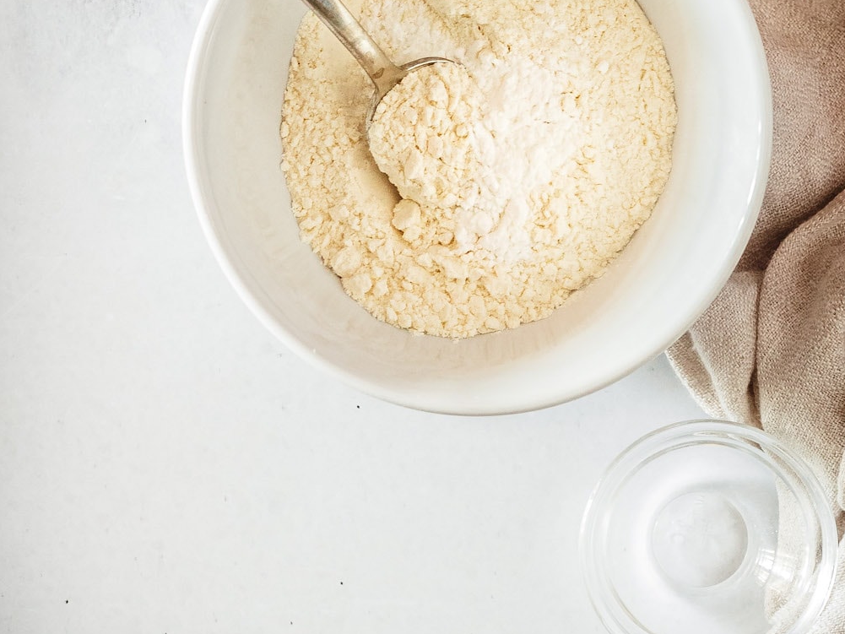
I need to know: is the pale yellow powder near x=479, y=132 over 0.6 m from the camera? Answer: no
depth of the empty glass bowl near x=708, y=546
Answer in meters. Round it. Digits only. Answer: 0.43
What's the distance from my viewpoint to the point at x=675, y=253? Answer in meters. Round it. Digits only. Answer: 0.39
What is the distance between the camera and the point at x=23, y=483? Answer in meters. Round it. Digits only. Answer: 0.44
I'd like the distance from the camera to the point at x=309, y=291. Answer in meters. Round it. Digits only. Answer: 0.39
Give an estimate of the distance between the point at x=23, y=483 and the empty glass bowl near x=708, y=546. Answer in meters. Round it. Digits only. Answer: 0.22
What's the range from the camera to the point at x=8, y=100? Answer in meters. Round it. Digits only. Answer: 0.44
